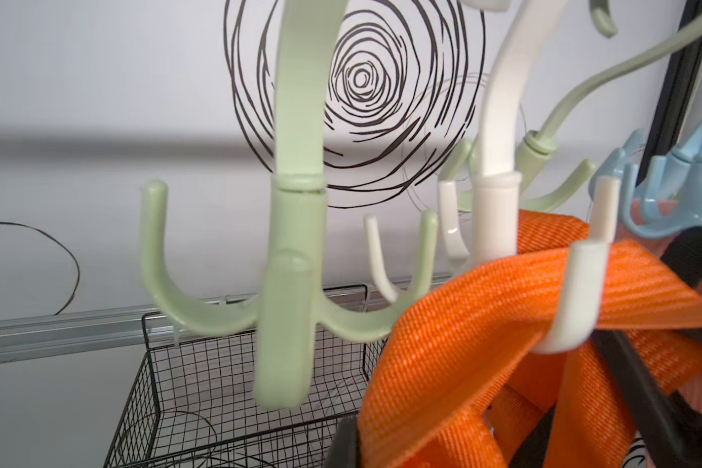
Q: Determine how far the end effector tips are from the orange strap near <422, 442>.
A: 1.0 inches
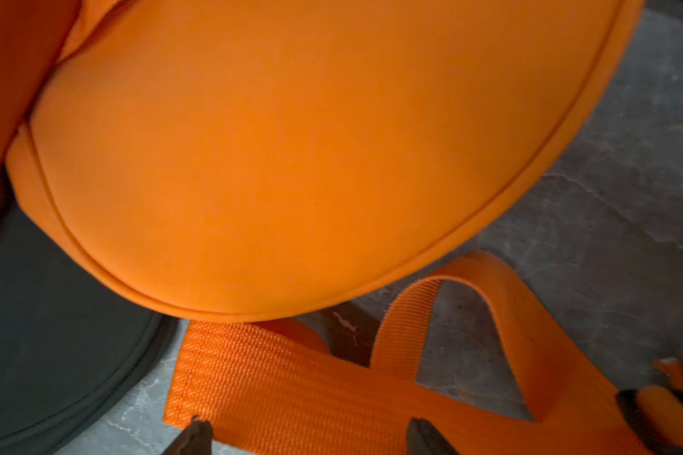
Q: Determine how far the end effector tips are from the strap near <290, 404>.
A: 0.4 inches
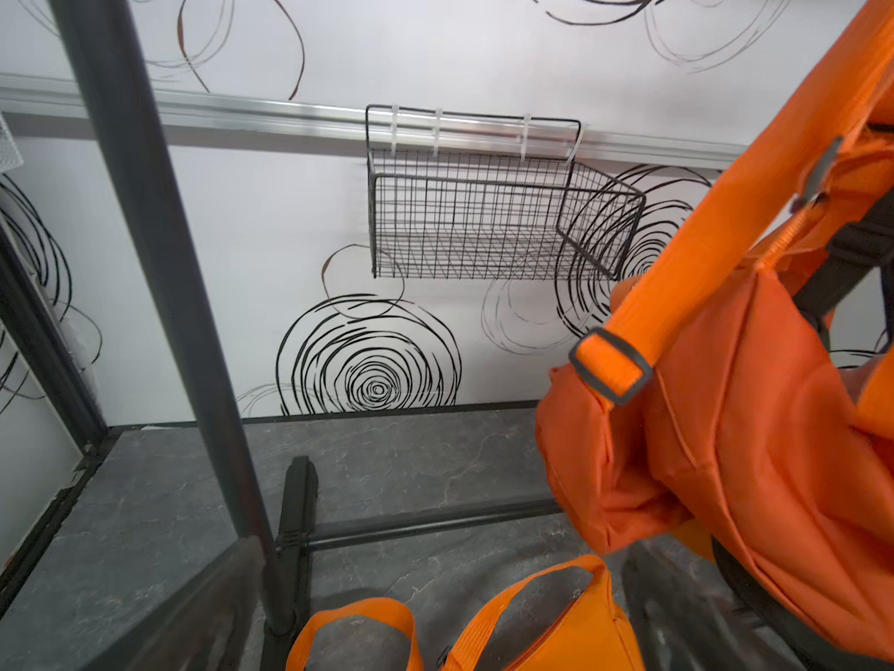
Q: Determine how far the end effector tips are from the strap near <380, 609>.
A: 14.8 inches
